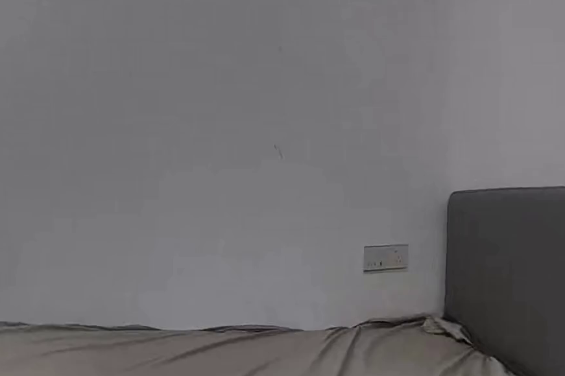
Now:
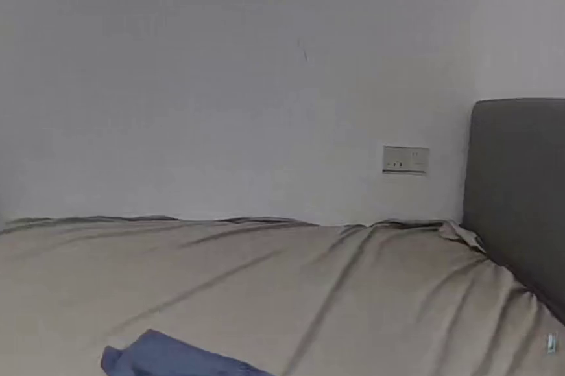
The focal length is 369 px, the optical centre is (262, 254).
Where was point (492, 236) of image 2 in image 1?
[476, 327]
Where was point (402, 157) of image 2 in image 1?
[382, 255]
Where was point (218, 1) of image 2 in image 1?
[196, 105]
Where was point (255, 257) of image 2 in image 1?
[244, 372]
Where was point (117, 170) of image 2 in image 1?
[96, 277]
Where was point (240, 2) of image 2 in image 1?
[217, 107]
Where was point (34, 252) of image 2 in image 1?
[12, 363]
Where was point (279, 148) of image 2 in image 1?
[259, 255]
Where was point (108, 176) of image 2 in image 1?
[86, 282]
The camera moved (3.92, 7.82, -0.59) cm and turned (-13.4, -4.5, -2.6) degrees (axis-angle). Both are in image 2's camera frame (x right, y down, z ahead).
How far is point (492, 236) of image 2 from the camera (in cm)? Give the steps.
In image 1: (476, 327)
Lens distortion: too large to triangulate
Depth by eye ≈ 103.8 cm
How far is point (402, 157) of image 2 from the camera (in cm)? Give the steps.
In image 1: (382, 255)
Lens distortion: too large to triangulate
Depth by eye ≈ 126.7 cm
